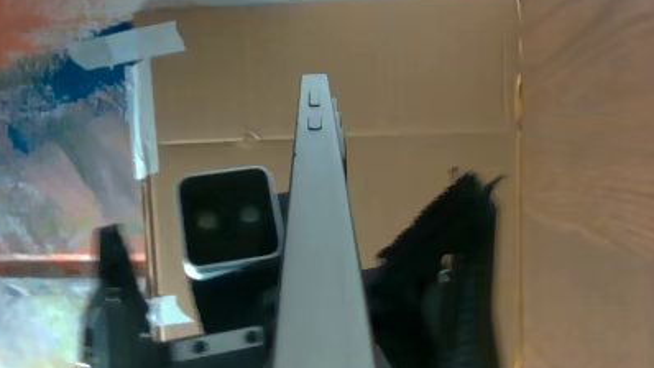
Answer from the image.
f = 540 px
How far is the spot at pixel (38, 140) from me, looking through this camera?
89 centimetres
What's the camera's distance to the spot at pixel (217, 102)?
86 centimetres
which is nearer, the spot at pixel (528, 281) or the spot at pixel (574, 237)
the spot at pixel (574, 237)
Is the spot at pixel (160, 229) less than 50 centimetres out from the lens? Answer yes or no.
no
Give me the range from the camera to the spot at pixel (301, 55).
85 centimetres
Tell me how far into the scene the spot at pixel (477, 17) sits, measured from the camera.
82 centimetres
